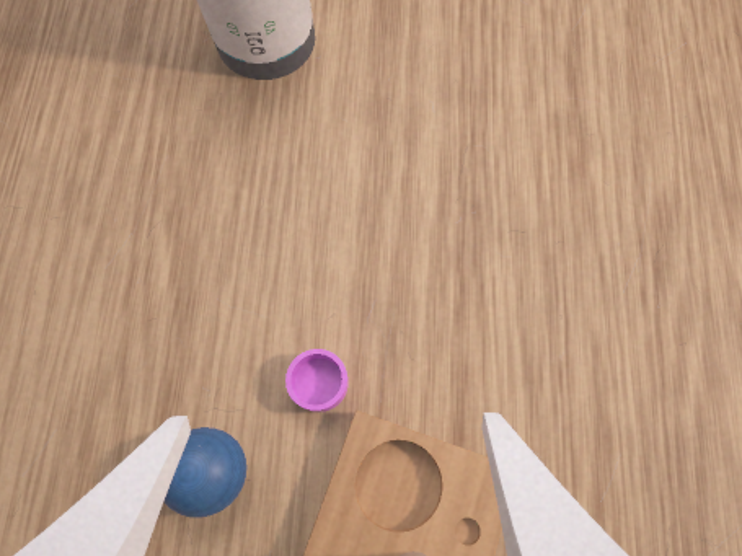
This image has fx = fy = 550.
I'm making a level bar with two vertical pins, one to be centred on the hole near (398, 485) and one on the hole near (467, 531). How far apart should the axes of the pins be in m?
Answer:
0.04
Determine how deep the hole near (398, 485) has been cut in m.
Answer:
0.01
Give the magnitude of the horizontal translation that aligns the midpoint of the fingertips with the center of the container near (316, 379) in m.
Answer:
0.04
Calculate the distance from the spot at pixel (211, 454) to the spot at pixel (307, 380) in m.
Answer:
0.06
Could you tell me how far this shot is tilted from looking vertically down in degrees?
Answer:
19
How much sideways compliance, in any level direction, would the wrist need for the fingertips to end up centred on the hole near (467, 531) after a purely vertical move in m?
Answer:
0.06
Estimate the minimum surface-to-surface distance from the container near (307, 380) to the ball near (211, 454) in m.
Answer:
0.03
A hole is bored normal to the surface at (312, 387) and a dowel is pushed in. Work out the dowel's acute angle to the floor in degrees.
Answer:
90
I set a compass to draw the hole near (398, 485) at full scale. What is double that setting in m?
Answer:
0.04
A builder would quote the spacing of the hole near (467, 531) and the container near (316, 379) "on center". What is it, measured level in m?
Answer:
0.10
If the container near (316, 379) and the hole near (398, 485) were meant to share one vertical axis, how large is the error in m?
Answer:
0.06
